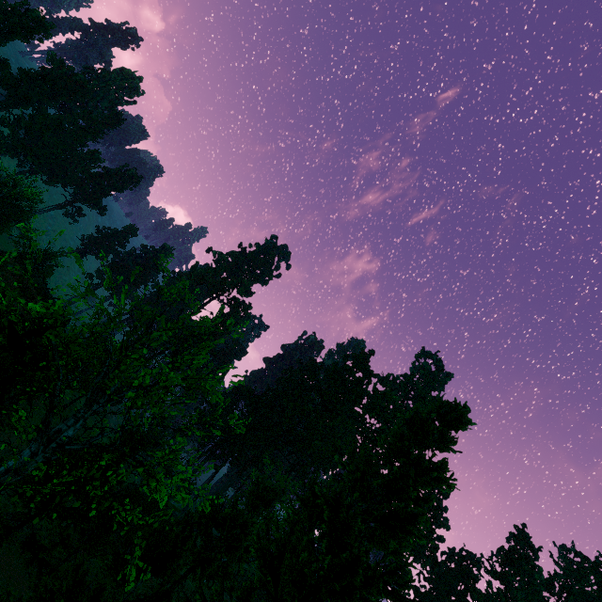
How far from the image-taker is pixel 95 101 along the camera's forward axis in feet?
225

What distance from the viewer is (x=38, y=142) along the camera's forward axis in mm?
65188

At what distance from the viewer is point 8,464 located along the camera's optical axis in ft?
33.4

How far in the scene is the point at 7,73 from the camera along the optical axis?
5797 cm

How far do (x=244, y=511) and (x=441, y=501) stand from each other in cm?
4990

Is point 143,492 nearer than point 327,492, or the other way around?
point 327,492

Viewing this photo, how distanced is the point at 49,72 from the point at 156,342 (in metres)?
87.4

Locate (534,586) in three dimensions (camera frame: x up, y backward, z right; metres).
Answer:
(-43.75, -46.12, 35.82)

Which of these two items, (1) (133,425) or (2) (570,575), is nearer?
(1) (133,425)

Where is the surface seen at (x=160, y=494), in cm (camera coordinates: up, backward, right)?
(-536, -834, -390)

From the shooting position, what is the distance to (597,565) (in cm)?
4991

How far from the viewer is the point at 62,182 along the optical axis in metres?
68.9

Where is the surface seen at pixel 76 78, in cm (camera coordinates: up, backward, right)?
(4892, -6619, -4933)

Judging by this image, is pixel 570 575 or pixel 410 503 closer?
pixel 410 503

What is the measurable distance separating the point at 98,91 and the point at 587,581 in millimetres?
138659

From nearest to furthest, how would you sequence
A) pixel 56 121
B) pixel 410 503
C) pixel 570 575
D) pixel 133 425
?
pixel 133 425, pixel 410 503, pixel 570 575, pixel 56 121

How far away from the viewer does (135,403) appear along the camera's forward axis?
8.72 metres

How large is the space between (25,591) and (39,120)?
3095 inches

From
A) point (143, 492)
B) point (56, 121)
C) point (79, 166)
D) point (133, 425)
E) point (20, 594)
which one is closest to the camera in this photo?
point (133, 425)

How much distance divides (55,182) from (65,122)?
721 inches

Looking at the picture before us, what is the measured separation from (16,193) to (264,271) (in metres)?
45.2

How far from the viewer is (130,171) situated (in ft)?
252

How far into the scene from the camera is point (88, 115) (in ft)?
218
